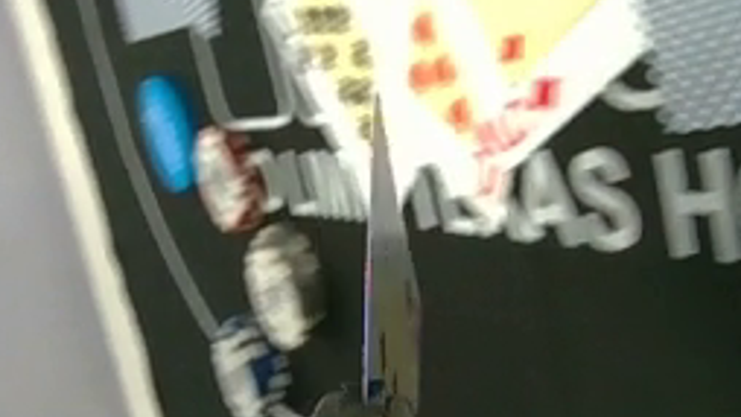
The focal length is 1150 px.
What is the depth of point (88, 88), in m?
0.611
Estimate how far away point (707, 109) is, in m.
0.212
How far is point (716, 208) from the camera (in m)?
0.218
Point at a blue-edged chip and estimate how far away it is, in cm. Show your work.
Pixel: (249, 365)
Opposite edges: (216, 335), (274, 405)
Size in pixels = √((274 − 216)² + (405 − 335)²) = 91 px
True size ≈ 3.9 cm
Distance = focal length × true size / size in pixels = 1150 × 3.9 / 91 = 49.3 cm
